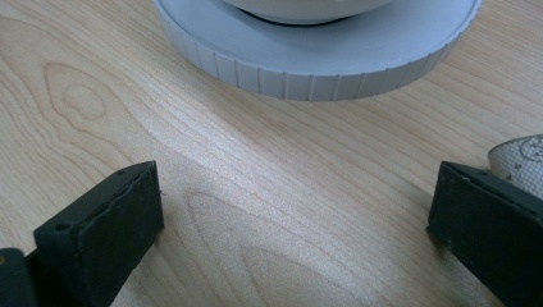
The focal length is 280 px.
- Quick one: depth of pixel column 227, row 241? Tell me briefly.
- Looks like 0.092 metres.
- Does pixel column 27, row 28 or pixel column 325, row 58 sit farther from the camera? Answer in a sentence.
- Pixel column 27, row 28 is further.
- Taking depth into account, what's the distance between pixel column 281, row 259 and pixel column 227, row 241? Tell me briefly.
- roughly 0.019 metres
- Let me know whether pixel column 281, row 259 is farther from the camera than 0.14 metres. Return a boolean.
- False
- Depth reading at pixel column 356, row 60? Tell me briefly.
- 0.111 metres, roughly.
- What is the distance between the camera and pixel column 387, row 70? Answer in a sentence.
- It's roughly 0.109 metres from the lens.
